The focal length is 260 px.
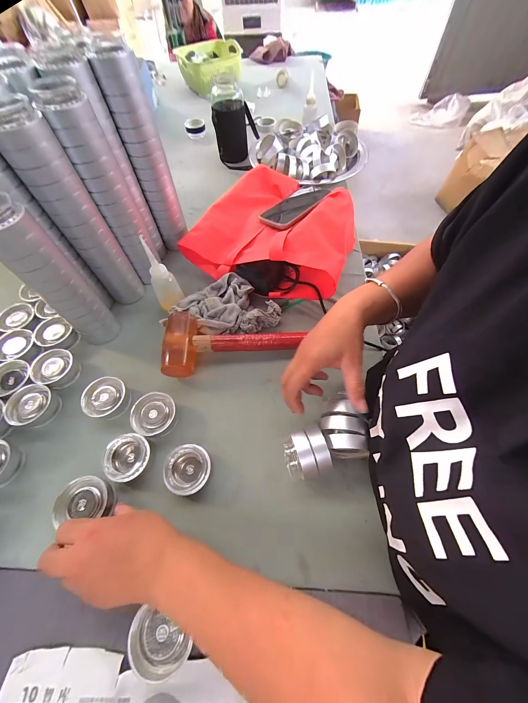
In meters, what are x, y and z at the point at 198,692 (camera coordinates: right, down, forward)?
(-0.066, 0.345, 0.261)

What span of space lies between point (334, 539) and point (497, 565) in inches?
7.77

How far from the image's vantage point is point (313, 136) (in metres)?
0.635

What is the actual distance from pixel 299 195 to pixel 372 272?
527 millimetres

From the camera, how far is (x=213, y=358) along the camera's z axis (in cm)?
46.4

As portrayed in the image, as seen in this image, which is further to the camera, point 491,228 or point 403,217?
point 403,217

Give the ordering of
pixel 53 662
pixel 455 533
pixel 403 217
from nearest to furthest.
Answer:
pixel 455 533 → pixel 53 662 → pixel 403 217

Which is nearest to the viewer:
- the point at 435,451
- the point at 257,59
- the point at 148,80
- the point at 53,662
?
the point at 435,451

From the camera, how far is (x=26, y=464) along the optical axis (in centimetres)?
37.4

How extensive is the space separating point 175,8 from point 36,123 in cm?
137.3

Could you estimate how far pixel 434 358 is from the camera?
0.773 ft

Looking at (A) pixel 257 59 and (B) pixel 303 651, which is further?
(A) pixel 257 59

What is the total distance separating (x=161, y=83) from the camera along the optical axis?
96.2 cm

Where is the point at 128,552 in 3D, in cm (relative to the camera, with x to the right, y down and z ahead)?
(-13.0, 19.3, 24.7)

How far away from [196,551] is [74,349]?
1.312ft

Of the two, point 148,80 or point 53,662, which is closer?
point 53,662

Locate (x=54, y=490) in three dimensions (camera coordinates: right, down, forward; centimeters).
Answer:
(-28.5, 19.0, 35.2)

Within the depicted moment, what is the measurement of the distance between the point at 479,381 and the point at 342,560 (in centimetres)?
27.0

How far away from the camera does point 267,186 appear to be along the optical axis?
0.566 metres

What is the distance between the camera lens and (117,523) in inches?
10.63

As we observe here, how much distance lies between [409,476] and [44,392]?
51.8 cm

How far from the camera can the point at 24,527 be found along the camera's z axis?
335 millimetres

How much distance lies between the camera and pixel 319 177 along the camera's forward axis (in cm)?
61.0
